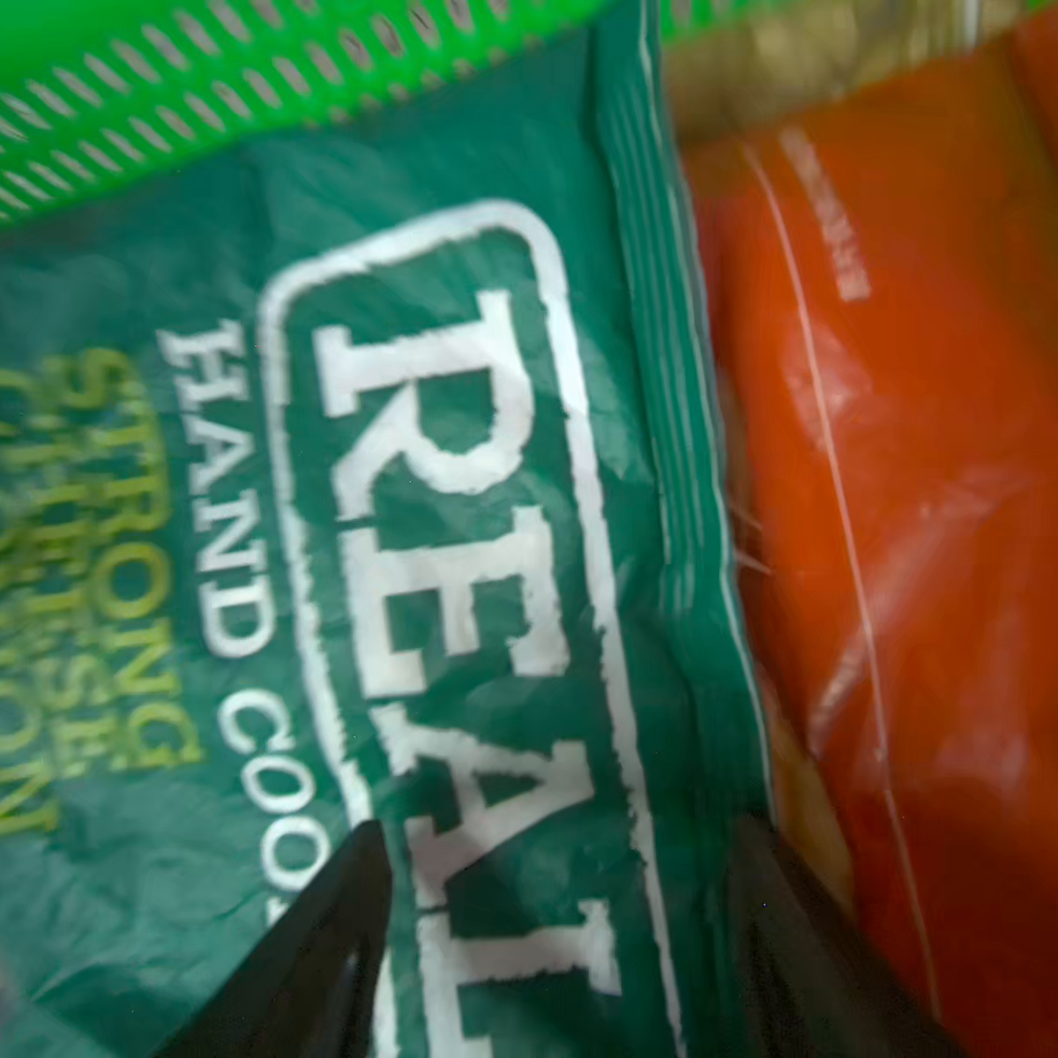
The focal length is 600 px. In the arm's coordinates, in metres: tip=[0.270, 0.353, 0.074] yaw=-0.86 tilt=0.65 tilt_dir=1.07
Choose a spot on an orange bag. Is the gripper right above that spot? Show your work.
Orange bag: at (969, 548)
Going straight down, the gripper lands at: (577, 842)
Gap right in the image ~ 0.060 m
Gap up in the image ~ 0.045 m
Image right, in the arm's axes = (cos(yaw), sin(yaw)) = (cos(-0.86), sin(-0.86)) = (0.652, -0.758)
Image up, in the arm's axes = (-sin(yaw), cos(yaw)) = (0.758, 0.652)
Move = gap right * image right + gap up * image up = 0.060 * (0.652, -0.758) + 0.045 * (0.758, 0.652) = (0.073, -0.016) m
Goal = tip + move = (0.270, 0.353) + (0.073, -0.016) = (0.343, 0.337) m
Length of the move = sqrt(0.073**2 + (-0.016)**2) = 0.075 m
Lined up (within 0.02 m)? 0.075 >= 0.02, so no
